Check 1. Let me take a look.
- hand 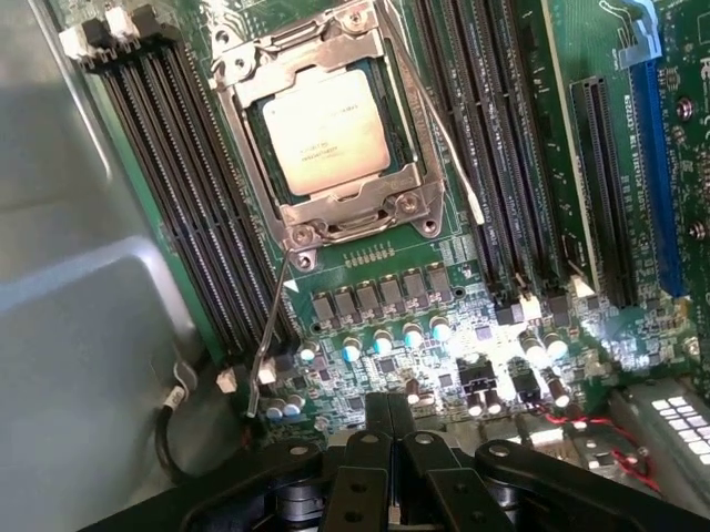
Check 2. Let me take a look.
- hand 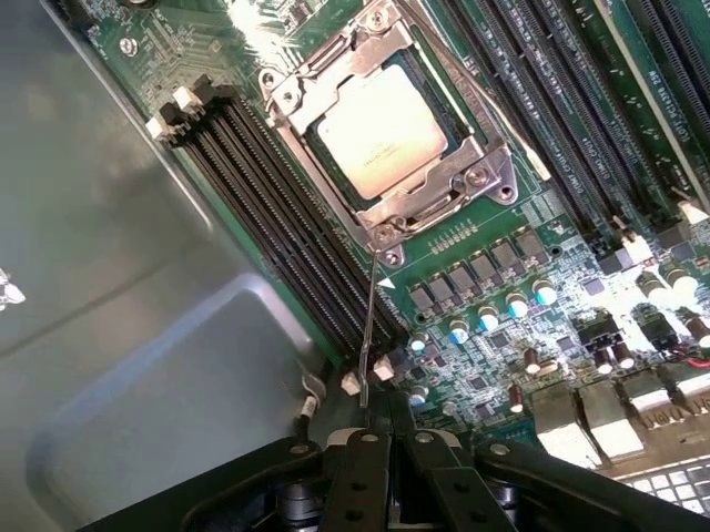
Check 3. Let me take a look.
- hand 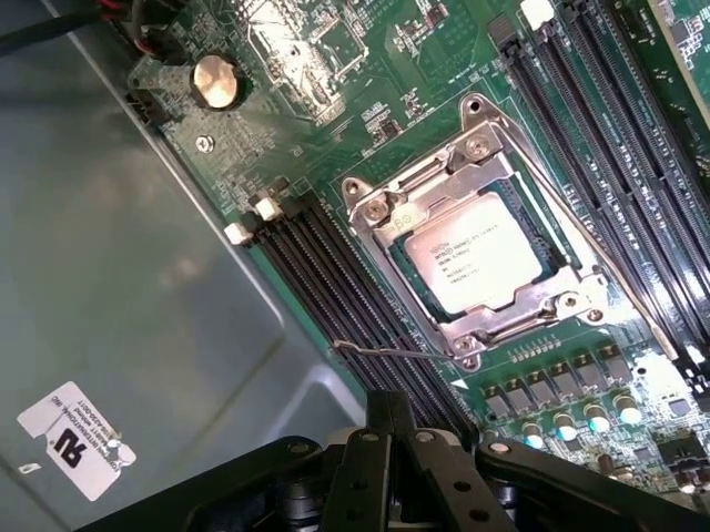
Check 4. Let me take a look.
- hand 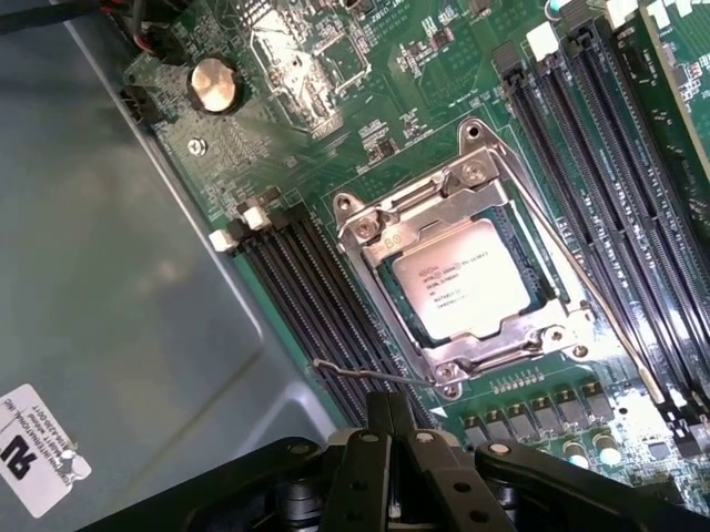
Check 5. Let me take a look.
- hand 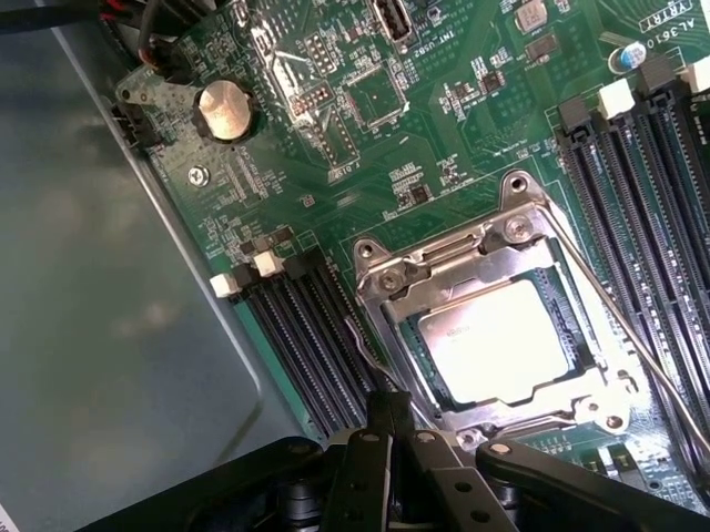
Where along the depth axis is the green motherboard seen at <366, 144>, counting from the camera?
14.9 centimeters
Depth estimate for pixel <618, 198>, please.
13.4 centimeters
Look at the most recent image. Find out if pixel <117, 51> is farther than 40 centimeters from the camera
No
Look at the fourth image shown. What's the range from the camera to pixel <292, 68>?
16.6 centimeters
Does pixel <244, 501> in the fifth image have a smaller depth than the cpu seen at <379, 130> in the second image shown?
Yes
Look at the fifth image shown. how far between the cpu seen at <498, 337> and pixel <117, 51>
18.1 centimeters
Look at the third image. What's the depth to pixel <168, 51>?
17.1 centimeters
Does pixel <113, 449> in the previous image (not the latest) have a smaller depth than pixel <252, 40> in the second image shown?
Yes
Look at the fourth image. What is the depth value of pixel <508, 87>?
13.5 centimeters
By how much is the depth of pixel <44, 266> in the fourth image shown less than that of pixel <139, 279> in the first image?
5.7 centimeters
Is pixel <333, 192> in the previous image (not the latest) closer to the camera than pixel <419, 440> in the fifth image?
No
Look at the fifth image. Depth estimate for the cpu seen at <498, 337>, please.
15.0 centimeters
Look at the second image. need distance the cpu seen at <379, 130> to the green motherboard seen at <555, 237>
8.4 centimeters
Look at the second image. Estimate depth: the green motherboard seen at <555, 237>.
17.8 centimeters
